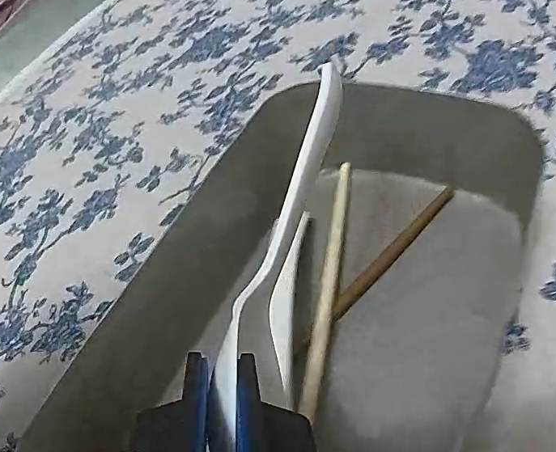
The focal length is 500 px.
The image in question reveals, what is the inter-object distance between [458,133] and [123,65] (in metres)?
0.323

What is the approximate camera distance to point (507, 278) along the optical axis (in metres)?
0.189

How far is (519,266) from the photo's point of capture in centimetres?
19.1

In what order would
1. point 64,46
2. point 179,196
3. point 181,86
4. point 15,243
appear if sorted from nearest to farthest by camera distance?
point 179,196, point 15,243, point 181,86, point 64,46

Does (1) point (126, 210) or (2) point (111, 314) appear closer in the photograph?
(2) point (111, 314)

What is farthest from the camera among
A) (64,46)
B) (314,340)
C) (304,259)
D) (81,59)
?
(64,46)

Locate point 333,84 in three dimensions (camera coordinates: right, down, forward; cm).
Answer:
(2.0, -4.8, 16.5)

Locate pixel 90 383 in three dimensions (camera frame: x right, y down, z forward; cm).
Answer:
(-6.5, 5.5, 16.0)

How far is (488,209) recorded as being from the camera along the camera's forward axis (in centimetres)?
21.1

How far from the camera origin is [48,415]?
0.473 ft

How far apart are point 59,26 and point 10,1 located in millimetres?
962

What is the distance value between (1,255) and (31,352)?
0.307 feet

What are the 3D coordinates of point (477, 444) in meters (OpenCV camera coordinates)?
(0.072, 0.074, 0.153)

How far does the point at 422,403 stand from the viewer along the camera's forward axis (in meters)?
0.168

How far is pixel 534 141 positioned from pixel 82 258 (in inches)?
9.15

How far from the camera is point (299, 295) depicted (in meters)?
0.210

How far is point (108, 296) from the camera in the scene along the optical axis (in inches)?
9.44

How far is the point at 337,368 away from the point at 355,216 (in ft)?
0.247

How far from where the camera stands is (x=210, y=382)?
11.6 cm

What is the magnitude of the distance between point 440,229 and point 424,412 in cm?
8.2

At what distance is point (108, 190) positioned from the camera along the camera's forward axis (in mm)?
300

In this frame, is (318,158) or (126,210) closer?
(318,158)
